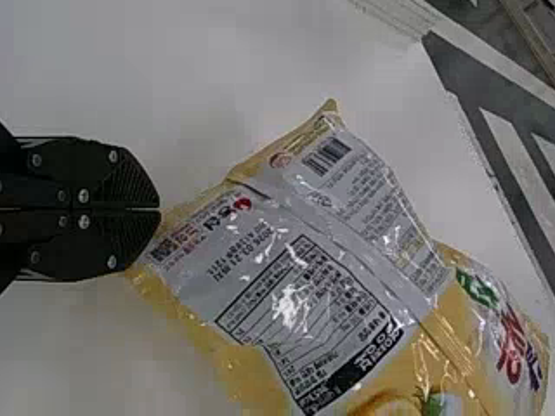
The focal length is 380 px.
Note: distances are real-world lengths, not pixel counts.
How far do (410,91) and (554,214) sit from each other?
3081mm

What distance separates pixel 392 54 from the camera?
1.774 ft

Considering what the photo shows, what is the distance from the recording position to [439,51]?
3.198 m

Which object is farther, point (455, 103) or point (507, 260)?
point (455, 103)

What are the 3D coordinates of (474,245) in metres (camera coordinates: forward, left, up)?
(0.404, -0.212, -0.040)

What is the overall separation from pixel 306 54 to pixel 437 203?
0.215m

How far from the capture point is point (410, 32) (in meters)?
0.612

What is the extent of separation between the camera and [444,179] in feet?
1.455

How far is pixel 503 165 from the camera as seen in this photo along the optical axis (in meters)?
2.756

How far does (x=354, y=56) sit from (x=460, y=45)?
3.864 m

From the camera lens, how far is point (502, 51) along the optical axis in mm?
4593

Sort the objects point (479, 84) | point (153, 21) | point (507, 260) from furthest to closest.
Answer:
point (479, 84) → point (507, 260) → point (153, 21)

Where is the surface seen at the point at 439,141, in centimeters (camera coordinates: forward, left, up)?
(48.6, -21.0, 8.6)

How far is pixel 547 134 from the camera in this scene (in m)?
3.889

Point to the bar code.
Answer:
[328, 156]

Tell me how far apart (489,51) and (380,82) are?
4.705 m

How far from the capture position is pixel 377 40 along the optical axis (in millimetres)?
531

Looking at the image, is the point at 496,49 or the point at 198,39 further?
the point at 496,49
